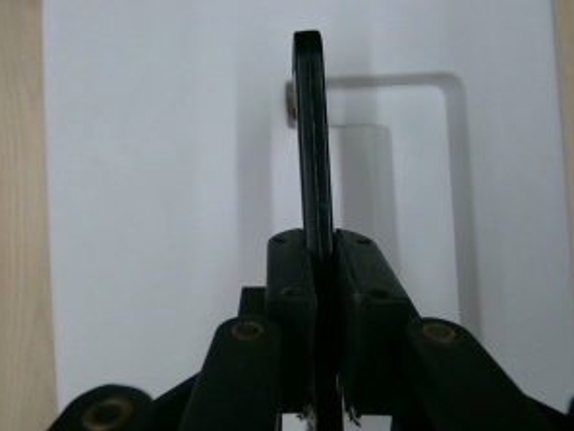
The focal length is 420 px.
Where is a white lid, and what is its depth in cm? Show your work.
Position in the image: (157, 194)
Endpoints: (49, 204), (567, 204)
Span in the image = 567 - 49 = 518 px
Real span ~ 34.9 cm
Depth = focal length * real span / span in the image = 420 * 34.9 / 518 = 28.3 cm
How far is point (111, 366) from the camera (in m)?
0.282
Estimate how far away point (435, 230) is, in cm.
27.7
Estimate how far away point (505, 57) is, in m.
0.281
